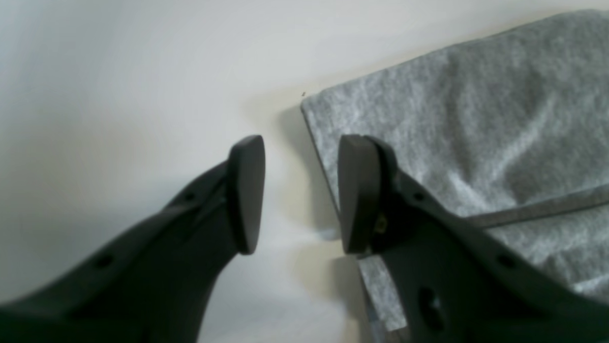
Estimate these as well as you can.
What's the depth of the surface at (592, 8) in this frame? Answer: Somewhere near 6.1 inches.
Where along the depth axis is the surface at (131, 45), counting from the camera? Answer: I'd say 9.2 inches.
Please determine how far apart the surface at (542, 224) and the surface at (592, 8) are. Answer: Around 5.1 inches, point to point.
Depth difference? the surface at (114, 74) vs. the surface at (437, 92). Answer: Estimated 2.5 inches.
